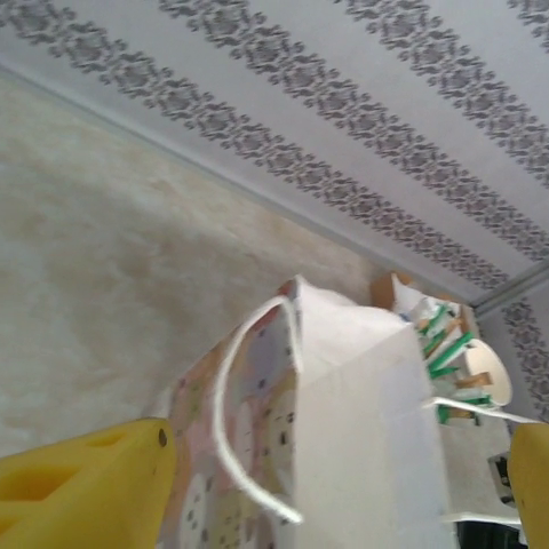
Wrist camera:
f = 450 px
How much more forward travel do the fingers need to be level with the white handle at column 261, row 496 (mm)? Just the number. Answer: 47
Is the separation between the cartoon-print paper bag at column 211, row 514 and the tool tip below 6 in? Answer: no
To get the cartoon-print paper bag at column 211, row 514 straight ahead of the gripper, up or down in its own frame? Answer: down
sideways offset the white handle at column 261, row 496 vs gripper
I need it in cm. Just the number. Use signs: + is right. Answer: -3.1
